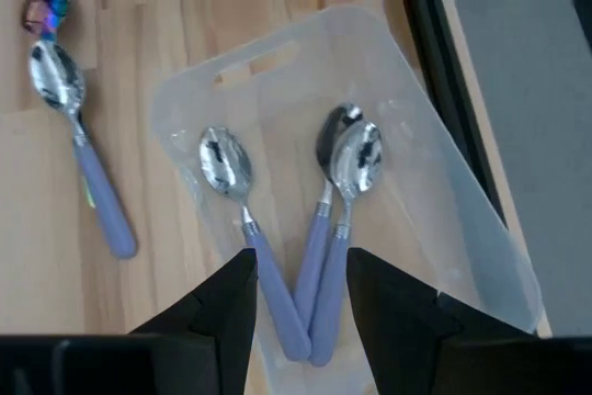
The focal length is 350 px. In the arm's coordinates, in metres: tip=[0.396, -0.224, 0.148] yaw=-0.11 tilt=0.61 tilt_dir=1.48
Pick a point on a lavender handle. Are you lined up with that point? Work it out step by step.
Lavender handle: at (292, 333)
Spot straight below the gripper: (292, 275)
Error right in the image: about 0.000 m
Error up in the image: about -0.037 m
Image right, in the arm's axes = (cos(yaw), sin(yaw)) = (cos(-0.11), sin(-0.11)) = (0.994, -0.110)
Image up, in the arm's axes = (-sin(yaw), cos(yaw)) = (0.110, 0.994)
Move = error right * image right + error up * image up = 0.000 * (0.994, -0.110) + (-0.037) * (0.110, 0.994) = (-0.004, -0.037) m
Goal = tip + move = (0.396, -0.224) + (-0.004, -0.037) = (0.392, -0.261) m
Length of the move = sqrt((-0.004)^2 + (-0.037)^2) = 0.037 m
Lined up (within 0.02 m)? 0.037 >= 0.02, so no
